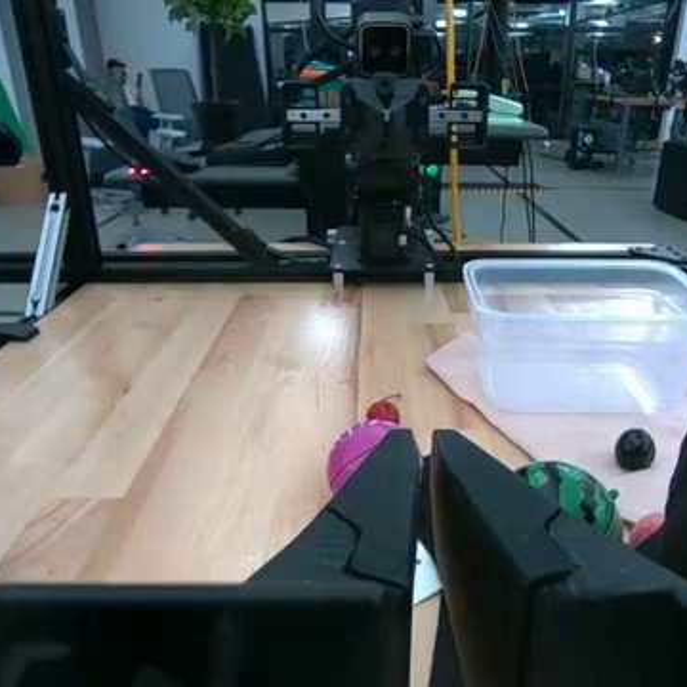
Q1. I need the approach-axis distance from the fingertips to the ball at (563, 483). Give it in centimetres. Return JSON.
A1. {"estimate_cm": 15.9}

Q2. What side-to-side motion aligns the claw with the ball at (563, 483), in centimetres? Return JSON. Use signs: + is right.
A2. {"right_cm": 8.1}

